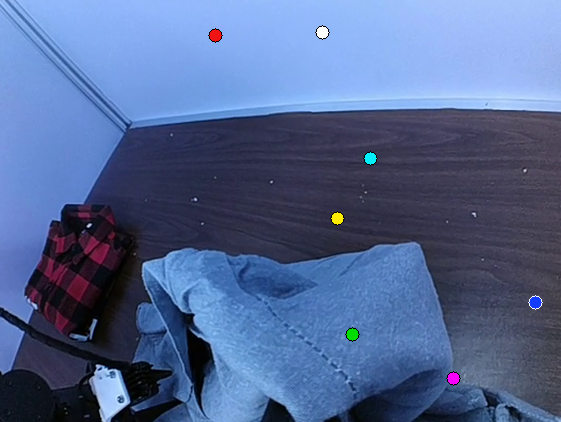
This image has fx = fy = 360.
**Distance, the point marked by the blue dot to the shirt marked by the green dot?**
around 31 cm

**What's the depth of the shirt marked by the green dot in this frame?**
around 9 cm

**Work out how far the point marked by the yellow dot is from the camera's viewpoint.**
around 44 cm

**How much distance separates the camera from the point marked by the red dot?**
around 52 cm

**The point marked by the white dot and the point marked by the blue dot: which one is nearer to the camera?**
the point marked by the blue dot

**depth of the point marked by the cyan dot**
around 46 cm

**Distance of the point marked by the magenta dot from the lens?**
around 29 cm

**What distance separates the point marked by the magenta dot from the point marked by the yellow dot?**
around 23 cm

